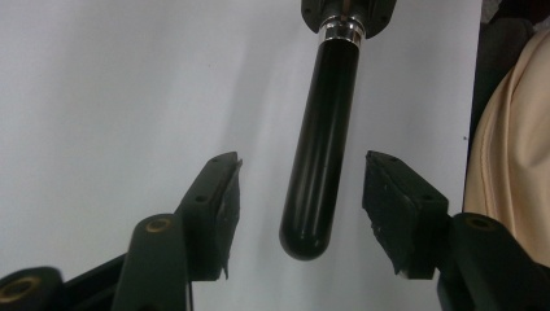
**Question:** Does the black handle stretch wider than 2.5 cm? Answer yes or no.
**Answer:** no

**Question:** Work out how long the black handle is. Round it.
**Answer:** 8 cm

